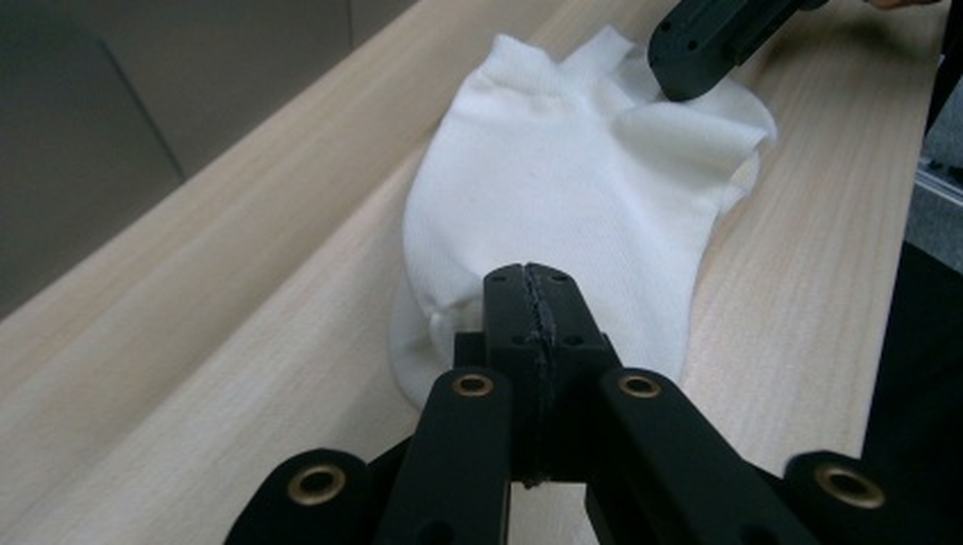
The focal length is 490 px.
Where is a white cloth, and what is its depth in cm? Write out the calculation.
Location: (582, 175)
Edge pixels: (416, 178), (690, 286)
Size in pixels = √((690 − 416)² + (286 − 178)²) = 295 px
Real size ≈ 8.2 cm
Depth = focal length × real size ÷ size in pixels = 490 × 8.2 ÷ 295 = 13.6 cm
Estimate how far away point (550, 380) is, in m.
0.08
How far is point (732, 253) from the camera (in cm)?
16.0
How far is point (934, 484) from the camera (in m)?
0.22
